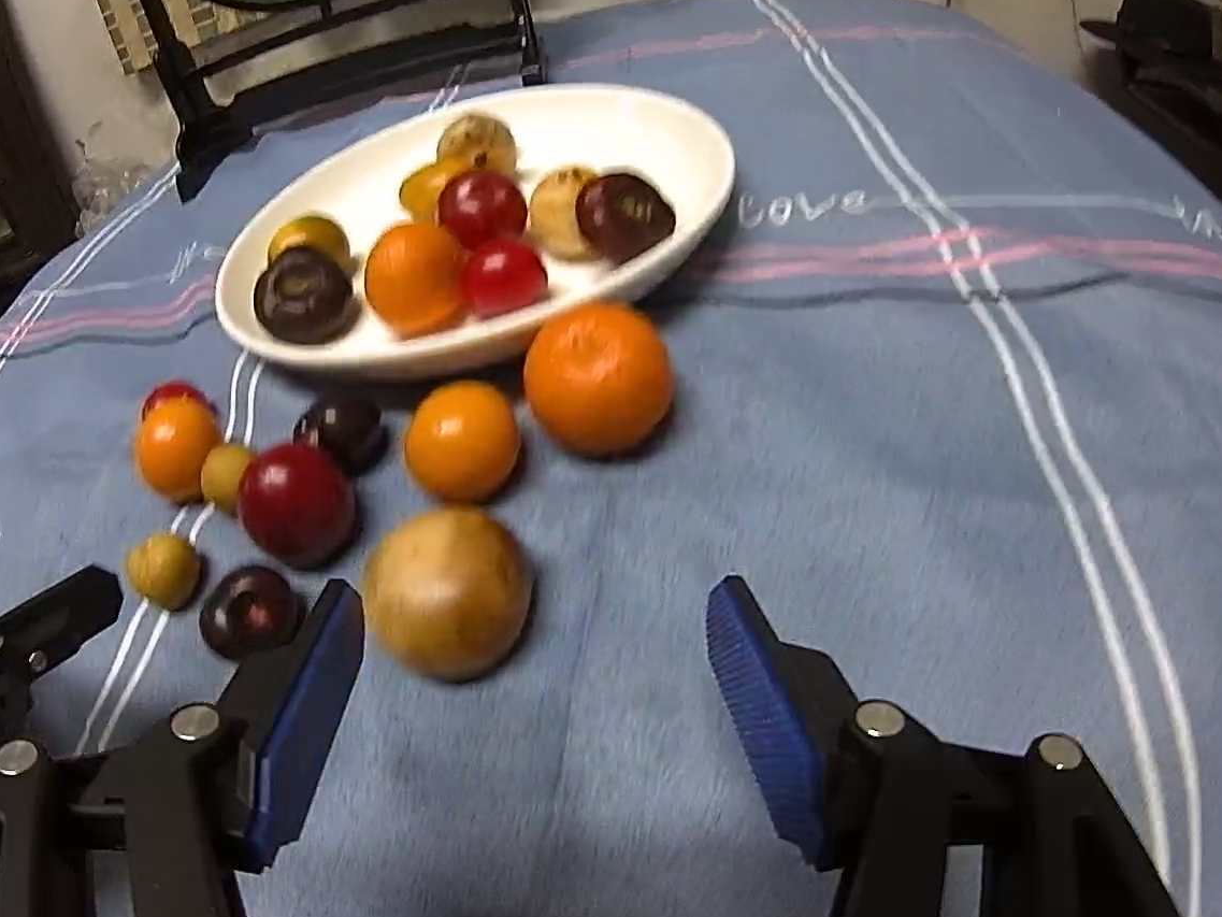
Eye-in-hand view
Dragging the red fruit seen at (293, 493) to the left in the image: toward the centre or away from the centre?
away from the centre
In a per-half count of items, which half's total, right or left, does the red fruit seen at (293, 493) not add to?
right
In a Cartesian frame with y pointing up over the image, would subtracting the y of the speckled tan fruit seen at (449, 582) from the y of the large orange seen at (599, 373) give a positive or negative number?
positive
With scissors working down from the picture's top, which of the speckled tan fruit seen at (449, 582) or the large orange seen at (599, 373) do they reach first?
the large orange
